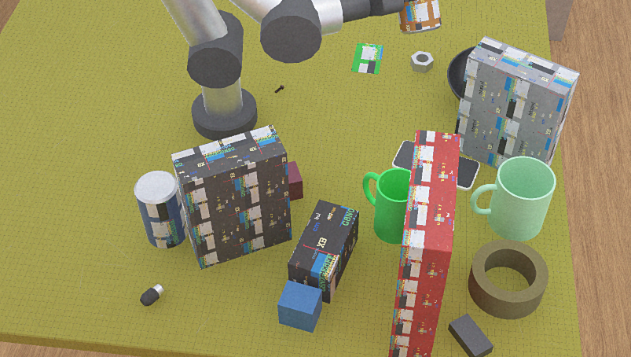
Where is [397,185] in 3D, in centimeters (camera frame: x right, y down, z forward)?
(13.0, 1.2, 126.1)

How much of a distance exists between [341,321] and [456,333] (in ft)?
0.552

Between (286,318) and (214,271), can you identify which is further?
(214,271)

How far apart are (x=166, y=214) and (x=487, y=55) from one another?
0.553 meters

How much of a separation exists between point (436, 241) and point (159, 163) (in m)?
0.622

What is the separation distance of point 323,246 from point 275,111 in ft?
1.240

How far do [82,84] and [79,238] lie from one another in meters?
0.371

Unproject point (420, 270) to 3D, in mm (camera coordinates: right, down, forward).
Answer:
(128, 112, 963)

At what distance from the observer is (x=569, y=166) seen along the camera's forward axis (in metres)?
2.529

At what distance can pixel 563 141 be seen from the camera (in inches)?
102.29

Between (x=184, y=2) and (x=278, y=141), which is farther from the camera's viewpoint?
(x=184, y=2)

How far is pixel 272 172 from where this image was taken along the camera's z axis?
113.9cm

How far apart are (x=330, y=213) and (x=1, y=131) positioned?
0.648 meters

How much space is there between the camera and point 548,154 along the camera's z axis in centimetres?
129.0

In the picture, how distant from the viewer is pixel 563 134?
2621 mm

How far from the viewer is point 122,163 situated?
139.0cm

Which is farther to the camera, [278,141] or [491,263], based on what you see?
[491,263]

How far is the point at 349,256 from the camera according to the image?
1.247 metres

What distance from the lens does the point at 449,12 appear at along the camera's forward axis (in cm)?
165.3

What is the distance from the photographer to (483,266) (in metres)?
1.182

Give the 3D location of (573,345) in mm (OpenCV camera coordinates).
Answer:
(373, 242, 1149)
